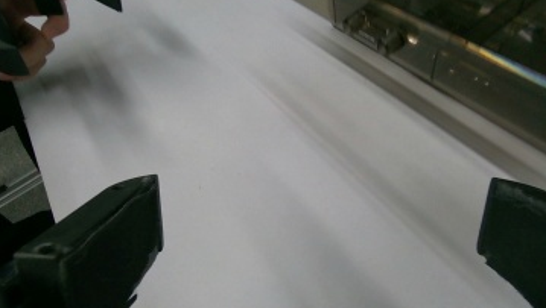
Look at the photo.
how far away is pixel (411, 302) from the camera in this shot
around 17.1 centimetres

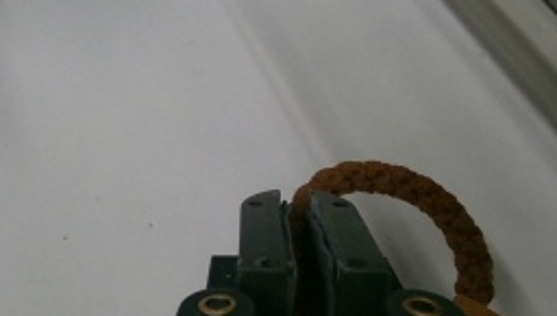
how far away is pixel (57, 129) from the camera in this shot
around 17.6 centimetres

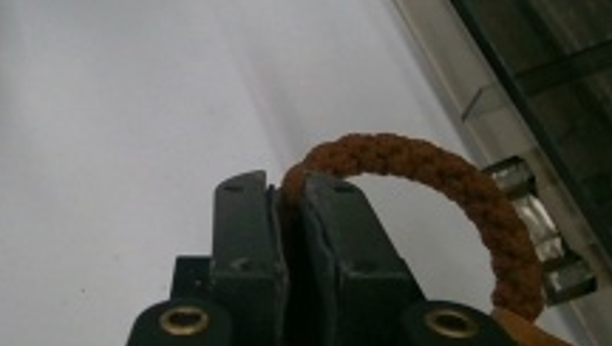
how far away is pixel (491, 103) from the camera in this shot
around 15.9 centimetres

